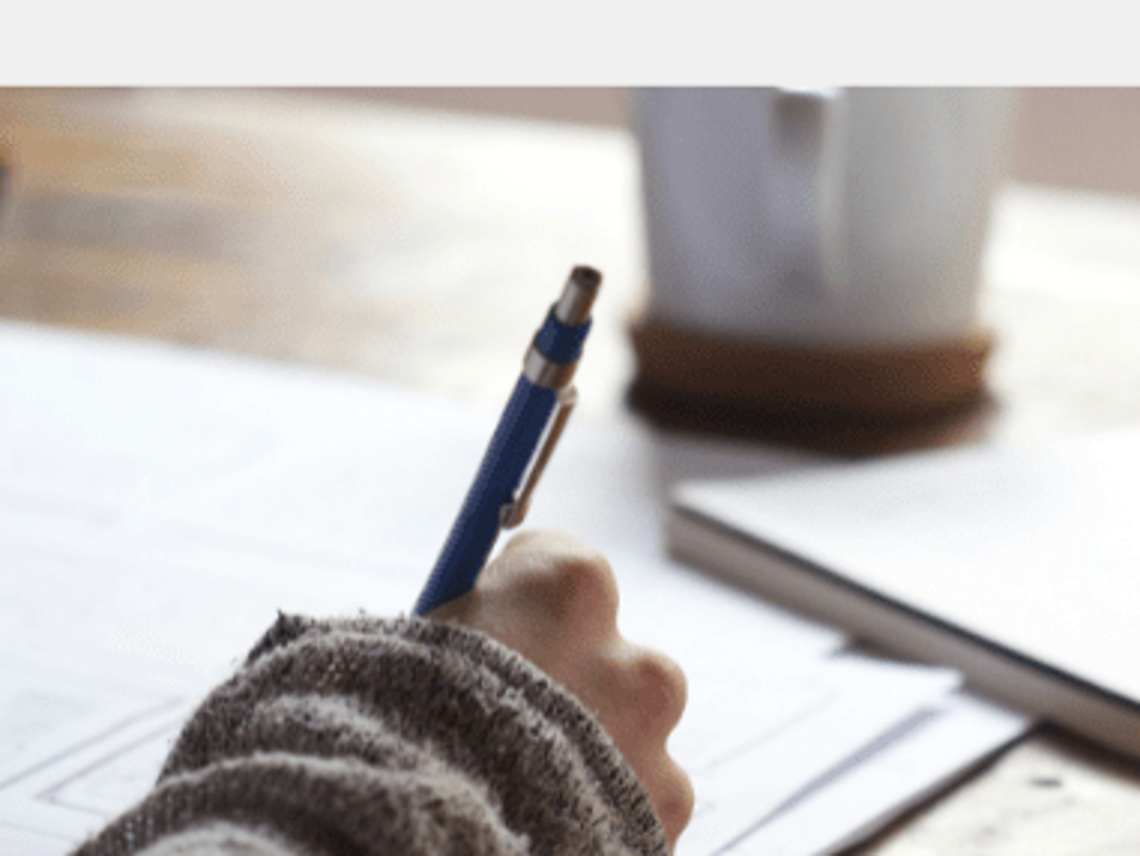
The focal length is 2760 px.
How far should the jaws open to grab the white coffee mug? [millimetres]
My estimate is 84 millimetres.
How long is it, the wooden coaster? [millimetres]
Maybe 90 millimetres.
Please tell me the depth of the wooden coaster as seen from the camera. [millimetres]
Roughly 701 millimetres from the viewpoint.
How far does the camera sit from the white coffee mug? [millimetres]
Depth: 676 millimetres.
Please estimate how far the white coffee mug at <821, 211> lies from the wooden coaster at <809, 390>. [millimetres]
About 49 millimetres apart.
